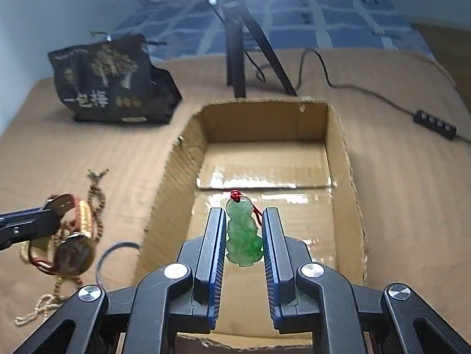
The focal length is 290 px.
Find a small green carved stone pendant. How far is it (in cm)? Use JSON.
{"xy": [244, 237], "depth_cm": 11.7}
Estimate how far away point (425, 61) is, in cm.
48.1
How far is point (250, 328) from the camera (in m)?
0.21
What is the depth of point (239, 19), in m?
0.35
